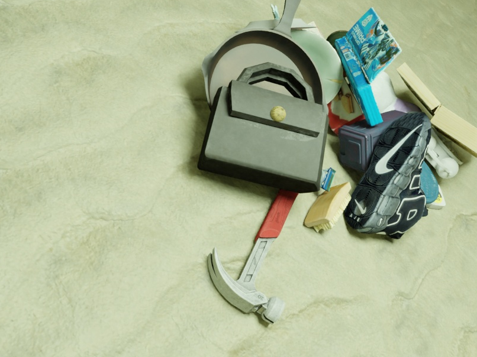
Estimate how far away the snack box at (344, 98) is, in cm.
117.5
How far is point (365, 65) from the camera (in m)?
1.050
